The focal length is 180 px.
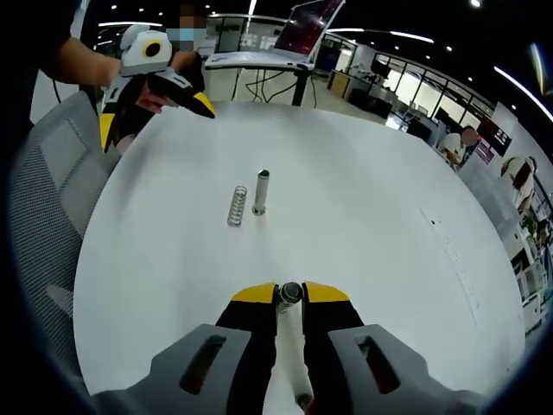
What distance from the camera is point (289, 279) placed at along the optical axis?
0.169m

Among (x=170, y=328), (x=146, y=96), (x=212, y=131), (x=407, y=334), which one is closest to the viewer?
(x=170, y=328)

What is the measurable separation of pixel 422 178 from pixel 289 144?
0.392 metres

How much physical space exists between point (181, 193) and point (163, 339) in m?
0.177

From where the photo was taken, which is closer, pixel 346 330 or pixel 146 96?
pixel 346 330

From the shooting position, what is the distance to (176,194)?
211 millimetres

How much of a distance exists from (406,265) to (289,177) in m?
0.218

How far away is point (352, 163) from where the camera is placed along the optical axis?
0.352 m

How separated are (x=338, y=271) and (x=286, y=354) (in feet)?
0.337

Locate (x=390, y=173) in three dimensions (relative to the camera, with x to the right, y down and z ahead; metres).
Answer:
(0.246, -0.072, 0.369)

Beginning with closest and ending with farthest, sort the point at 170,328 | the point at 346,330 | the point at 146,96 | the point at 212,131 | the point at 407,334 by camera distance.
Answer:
the point at 346,330, the point at 170,328, the point at 407,334, the point at 146,96, the point at 212,131

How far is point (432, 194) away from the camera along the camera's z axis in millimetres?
369

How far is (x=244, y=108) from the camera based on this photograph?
45.7 centimetres

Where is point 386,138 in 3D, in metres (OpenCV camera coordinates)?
(0.368, -0.235, 0.553)

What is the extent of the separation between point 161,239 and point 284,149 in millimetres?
260

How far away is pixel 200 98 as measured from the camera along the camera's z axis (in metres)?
0.212

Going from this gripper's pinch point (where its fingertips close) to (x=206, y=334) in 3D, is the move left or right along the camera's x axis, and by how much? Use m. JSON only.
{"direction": "left", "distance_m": 0.032}

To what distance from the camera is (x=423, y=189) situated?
1.204 feet

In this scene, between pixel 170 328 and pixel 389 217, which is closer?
pixel 170 328

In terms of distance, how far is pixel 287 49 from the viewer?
0.421 m

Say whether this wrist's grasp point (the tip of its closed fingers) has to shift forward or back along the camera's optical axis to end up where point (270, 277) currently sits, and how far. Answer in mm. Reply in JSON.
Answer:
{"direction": "forward", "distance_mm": 42}

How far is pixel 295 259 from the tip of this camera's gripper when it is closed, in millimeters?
61

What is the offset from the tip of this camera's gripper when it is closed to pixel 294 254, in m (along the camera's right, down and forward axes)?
(0.007, -0.009, 0.064)

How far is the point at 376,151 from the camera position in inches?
17.14

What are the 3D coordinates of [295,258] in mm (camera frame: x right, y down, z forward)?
(12, 57, 186)

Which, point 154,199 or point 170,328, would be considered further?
point 154,199

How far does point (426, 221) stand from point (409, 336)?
0.234 meters
